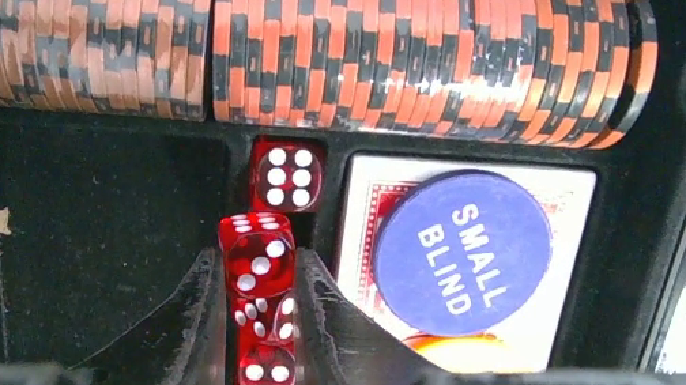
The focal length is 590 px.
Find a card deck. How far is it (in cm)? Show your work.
Position in the image: (364, 202)
Opposite edges: (339, 254), (571, 274)
Apparent span = √((571 − 339)² + (274 − 254)²) = 233 px
Actual span ≈ 6.5 cm
Distance from the camera = focal length × actual span ÷ apparent span = 590 × 6.5 ÷ 233 = 16.5 cm
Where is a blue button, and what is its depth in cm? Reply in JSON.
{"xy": [459, 253], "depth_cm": 15.4}
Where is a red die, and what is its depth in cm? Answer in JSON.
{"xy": [256, 240], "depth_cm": 15.1}
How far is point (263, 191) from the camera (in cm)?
14.9
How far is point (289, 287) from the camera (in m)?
0.16
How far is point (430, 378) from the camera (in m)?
0.03
